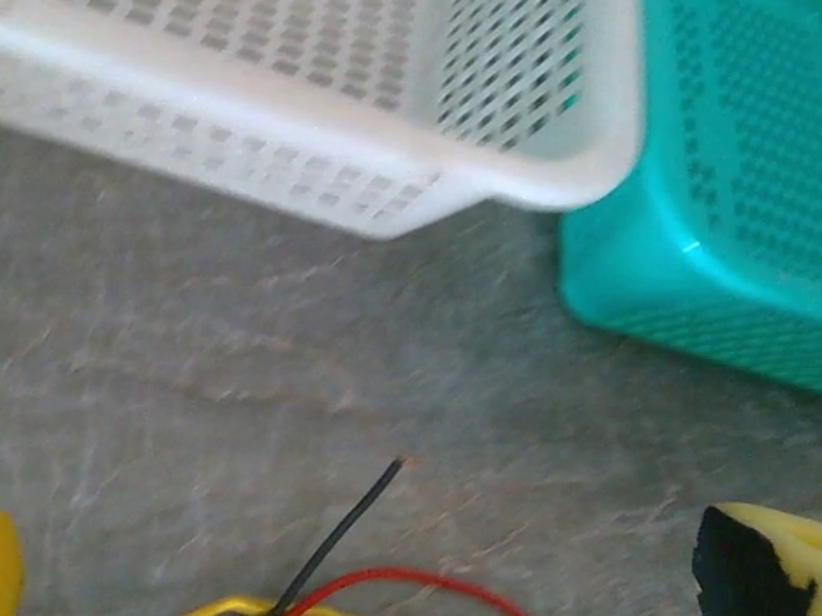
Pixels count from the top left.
1. For the TCP to reach the white basket at column 372, row 48, what translation is needed in the TCP frame in m?
Right: 0.007 meters, up: 0.032 meters and forward: 0.270 meters.
2. Along the viewing direction, how far away is the teal basket at column 719, row 250 in m?
Roughly 0.190 meters.
3. Operator question: is the teal basket at column 719, row 250 on the right of the gripper? (Y/N)
Y.
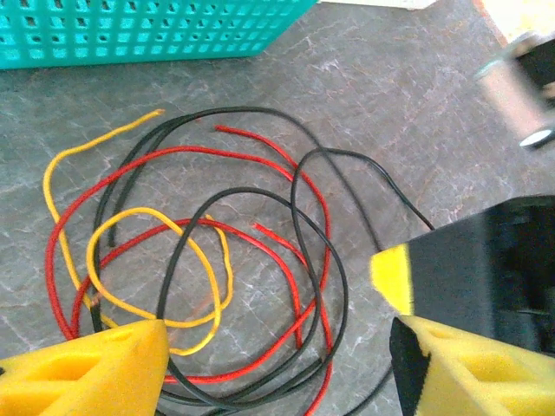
4. For the TCP to reach the teal basket at column 43, row 32, what translation is needed in the TCP frame in m?
Left: 0.113 meters, up: 0.078 meters and forward: 0.111 meters.
